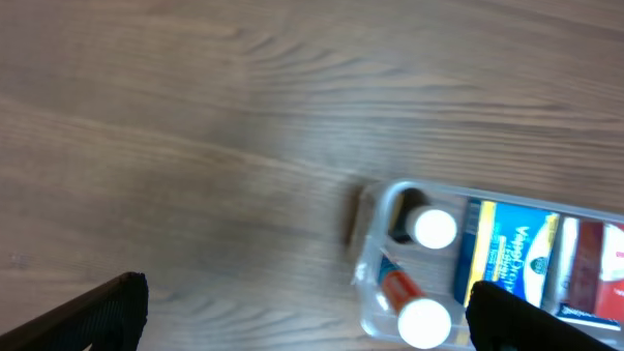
From the camera's point of view, which is nearer: the spot at (78, 326) or the spot at (458, 121)? The spot at (78, 326).
Measure the spot at (170, 231) to the spot at (78, 326), straight line. 0.297 metres.
What is the depth value of the spot at (24, 283)? 0.335 metres.
From the spot at (24, 283), how far is the spot at (581, 167)? 0.616 metres.
What's the z-distance of the spot at (170, 231) from the camera? 0.346 metres.
Depth comparison between the spot at (581, 167) and the spot at (385, 189): which is farther? The spot at (581, 167).
Report the point-to-point distance between the spot at (385, 189) and the spot at (458, 121). 0.159 metres.
depth from camera for the spot at (187, 95) 0.340 metres.
